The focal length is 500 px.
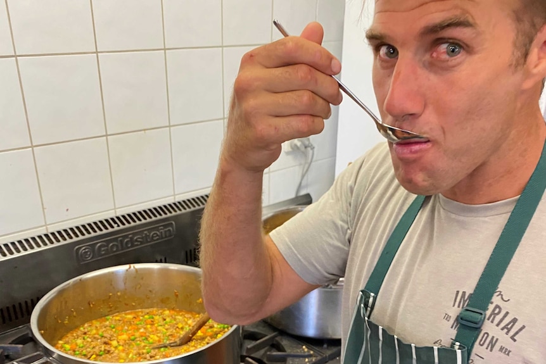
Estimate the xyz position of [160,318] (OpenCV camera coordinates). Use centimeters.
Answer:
(-28, 34, 125)

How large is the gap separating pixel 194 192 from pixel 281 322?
1.52 feet

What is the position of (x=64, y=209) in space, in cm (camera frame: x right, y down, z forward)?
(-51, 7, 121)

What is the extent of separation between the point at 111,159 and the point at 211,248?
1.68 ft

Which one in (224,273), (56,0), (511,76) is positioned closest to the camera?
(511,76)

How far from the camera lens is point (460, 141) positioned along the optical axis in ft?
2.18

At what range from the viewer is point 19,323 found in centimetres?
114

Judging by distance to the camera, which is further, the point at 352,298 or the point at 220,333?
the point at 220,333

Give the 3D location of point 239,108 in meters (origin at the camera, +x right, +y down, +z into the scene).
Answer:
(-0.04, -0.10, 0.66)

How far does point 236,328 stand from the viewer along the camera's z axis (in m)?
1.01

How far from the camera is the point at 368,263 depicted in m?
0.83

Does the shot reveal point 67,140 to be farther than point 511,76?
Yes

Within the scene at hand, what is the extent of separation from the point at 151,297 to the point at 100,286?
0.13 m

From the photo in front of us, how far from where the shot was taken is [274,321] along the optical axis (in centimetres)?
119

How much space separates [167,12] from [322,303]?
805 mm

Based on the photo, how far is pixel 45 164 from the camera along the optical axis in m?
1.15

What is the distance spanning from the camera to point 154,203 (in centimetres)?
135

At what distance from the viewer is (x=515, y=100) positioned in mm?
671

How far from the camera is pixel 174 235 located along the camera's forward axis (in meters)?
1.34

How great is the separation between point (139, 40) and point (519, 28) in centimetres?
87

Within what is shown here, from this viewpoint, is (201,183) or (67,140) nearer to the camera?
(67,140)

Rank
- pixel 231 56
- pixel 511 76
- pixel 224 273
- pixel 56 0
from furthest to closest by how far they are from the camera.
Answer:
pixel 231 56
pixel 56 0
pixel 224 273
pixel 511 76

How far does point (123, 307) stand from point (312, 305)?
1.60ft
